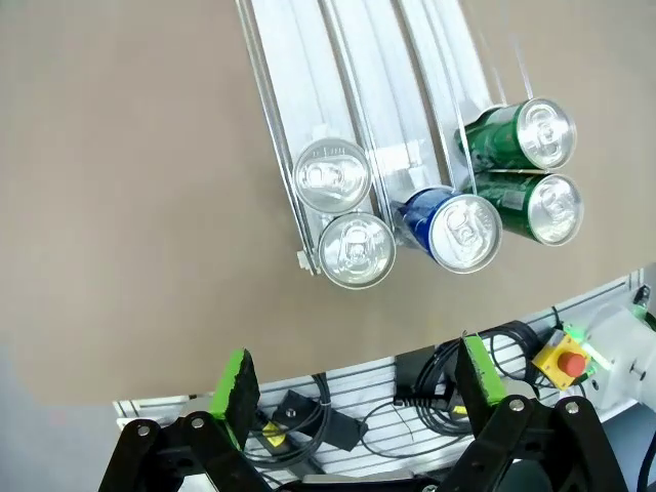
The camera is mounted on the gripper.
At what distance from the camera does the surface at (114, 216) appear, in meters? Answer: 0.362
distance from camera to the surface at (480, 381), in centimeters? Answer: 11.5
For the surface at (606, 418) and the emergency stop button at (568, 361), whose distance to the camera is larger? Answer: surface at (606, 418)
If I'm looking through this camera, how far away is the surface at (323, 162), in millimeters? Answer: 236
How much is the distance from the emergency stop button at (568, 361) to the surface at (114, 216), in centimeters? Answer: 64.5
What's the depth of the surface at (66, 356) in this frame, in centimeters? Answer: 39.6
